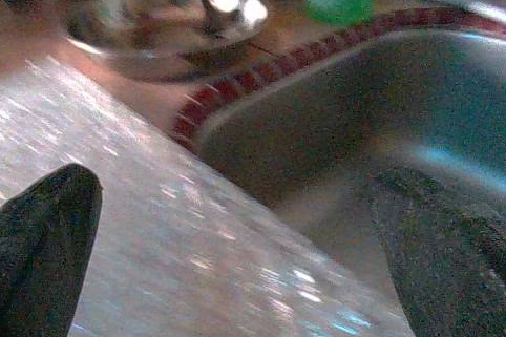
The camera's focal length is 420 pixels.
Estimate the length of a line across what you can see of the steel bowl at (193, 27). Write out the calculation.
Actual span ≈ 15.0 cm
Edges: (69, 41), (266, 20)
Span in the image = √((266 - 69)² + (41 - 20)²) = 198 px
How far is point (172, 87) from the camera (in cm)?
29.6
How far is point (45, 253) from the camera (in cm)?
7.0
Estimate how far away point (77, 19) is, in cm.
34.7
